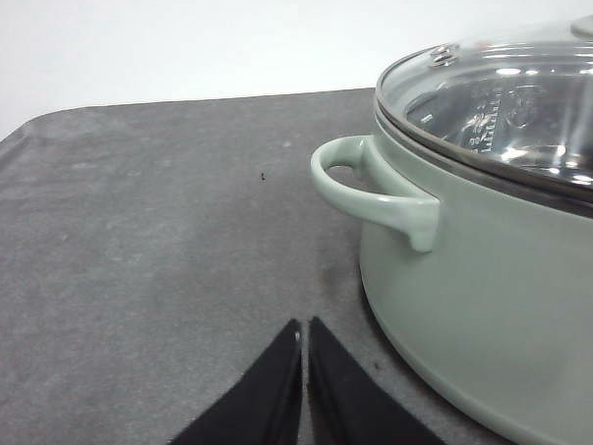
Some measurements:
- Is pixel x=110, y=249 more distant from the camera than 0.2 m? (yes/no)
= Yes.
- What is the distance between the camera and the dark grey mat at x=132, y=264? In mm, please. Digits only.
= 360
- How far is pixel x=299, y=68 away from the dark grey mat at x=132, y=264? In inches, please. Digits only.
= 17.8
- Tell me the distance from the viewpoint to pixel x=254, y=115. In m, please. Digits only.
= 0.649
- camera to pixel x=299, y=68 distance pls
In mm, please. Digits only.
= 695
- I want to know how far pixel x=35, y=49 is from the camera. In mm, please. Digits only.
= 655
